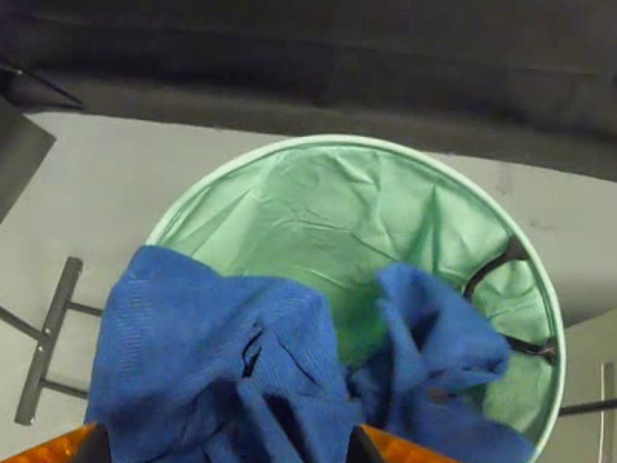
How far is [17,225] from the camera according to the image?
20.11 inches

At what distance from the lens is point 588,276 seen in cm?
61.7

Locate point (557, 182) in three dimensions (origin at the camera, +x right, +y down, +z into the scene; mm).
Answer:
(386, -82, 684)

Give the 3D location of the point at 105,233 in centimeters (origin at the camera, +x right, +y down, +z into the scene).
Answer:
(-23.1, 0.3, 52.7)

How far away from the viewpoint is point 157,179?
1.862 feet

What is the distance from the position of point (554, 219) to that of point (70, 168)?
2.183 feet

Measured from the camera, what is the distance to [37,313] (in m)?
0.477

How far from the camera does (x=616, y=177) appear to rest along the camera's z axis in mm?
702

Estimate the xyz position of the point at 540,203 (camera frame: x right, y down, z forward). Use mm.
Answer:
(341, -44, 661)

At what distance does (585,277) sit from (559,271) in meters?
0.048

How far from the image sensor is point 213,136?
0.609 metres

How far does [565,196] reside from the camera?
675 mm

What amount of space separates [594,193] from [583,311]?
0.227m

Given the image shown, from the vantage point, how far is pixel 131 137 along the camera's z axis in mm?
586

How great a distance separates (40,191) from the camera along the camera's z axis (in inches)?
20.96

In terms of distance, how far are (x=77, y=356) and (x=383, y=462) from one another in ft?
1.464
